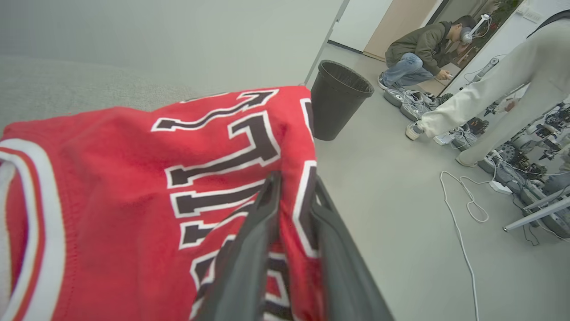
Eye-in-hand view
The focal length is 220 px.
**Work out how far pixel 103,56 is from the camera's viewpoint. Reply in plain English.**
Looks like 551 mm.

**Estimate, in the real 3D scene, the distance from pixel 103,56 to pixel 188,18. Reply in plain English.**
That's roughly 242 mm.

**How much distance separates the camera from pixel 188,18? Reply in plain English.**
Depth: 588 mm.

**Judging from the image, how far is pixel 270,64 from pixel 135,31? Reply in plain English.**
Looks like 434 mm.

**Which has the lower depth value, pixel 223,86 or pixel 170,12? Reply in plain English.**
It looks like pixel 170,12 is nearer.

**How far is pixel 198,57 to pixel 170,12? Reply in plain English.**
roughly 142 mm

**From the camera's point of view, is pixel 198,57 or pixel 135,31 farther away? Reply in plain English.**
Farther: pixel 198,57

